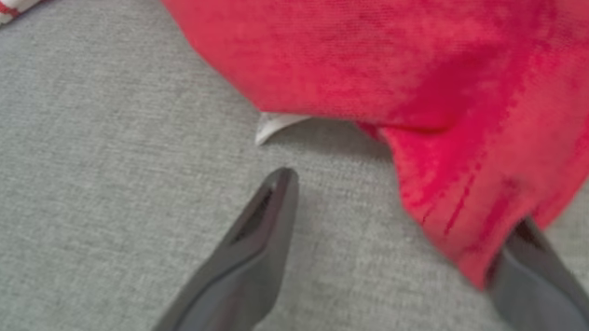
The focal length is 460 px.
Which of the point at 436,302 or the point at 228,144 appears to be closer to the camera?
the point at 436,302

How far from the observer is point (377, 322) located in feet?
0.294

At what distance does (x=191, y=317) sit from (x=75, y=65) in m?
0.129

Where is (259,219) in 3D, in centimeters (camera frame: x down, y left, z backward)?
(1.0, 0.7, -9.3)

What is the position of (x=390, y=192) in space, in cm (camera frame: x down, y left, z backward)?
(0.6, -2.1, -10.2)

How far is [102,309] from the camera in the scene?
0.118 metres

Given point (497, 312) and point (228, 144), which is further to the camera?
point (228, 144)

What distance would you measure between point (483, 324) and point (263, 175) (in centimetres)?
6.3

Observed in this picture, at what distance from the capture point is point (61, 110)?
0.162m

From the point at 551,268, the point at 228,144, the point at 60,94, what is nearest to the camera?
the point at 551,268

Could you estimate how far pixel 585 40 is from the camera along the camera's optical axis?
0.066 metres

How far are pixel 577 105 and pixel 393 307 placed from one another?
5.2cm

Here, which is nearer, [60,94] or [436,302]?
[436,302]

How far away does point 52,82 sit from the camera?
17.2cm

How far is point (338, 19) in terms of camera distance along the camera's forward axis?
0.314 ft

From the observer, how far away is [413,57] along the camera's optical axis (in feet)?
0.293

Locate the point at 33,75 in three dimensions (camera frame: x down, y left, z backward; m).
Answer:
(-0.032, 0.091, -0.179)

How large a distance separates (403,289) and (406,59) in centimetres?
4.7

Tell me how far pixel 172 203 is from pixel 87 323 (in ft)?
0.109

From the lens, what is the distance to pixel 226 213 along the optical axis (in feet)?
0.382

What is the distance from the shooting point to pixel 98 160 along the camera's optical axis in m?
0.144

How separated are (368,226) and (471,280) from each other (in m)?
0.025

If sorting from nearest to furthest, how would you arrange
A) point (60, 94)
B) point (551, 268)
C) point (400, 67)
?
point (551, 268) < point (400, 67) < point (60, 94)
